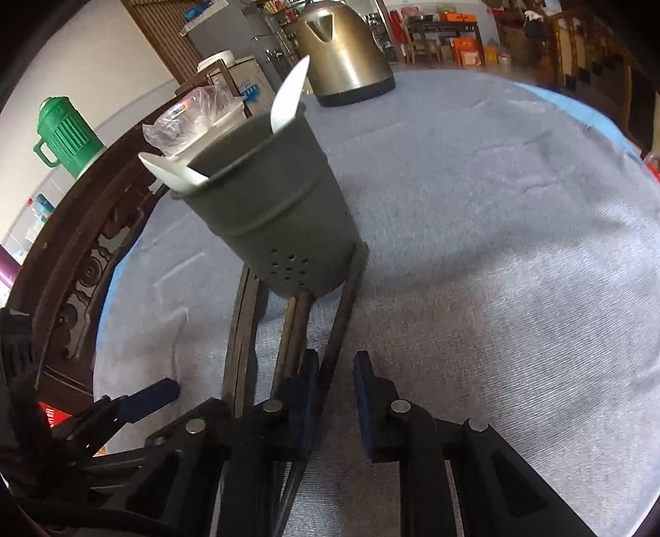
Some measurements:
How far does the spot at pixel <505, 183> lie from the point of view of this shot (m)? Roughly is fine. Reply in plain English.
The z-distance from the camera to the spot at pixel <505, 183> is 0.15 metres.
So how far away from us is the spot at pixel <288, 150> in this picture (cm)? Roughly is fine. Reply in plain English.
The spot at pixel <288, 150> is at a depth of 9 centimetres.
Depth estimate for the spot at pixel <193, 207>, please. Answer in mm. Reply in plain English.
The distance between the lens and the spot at pixel <193, 207> is 100 millimetres.
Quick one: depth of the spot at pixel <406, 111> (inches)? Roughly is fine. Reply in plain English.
From the lens, the spot at pixel <406, 111> is about 11 inches away.
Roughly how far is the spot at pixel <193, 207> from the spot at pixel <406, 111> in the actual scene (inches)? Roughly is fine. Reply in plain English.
Straight-line distance, the spot at pixel <193, 207> to the spot at pixel <406, 111>: 12 inches.
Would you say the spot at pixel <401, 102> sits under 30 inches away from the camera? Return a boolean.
true
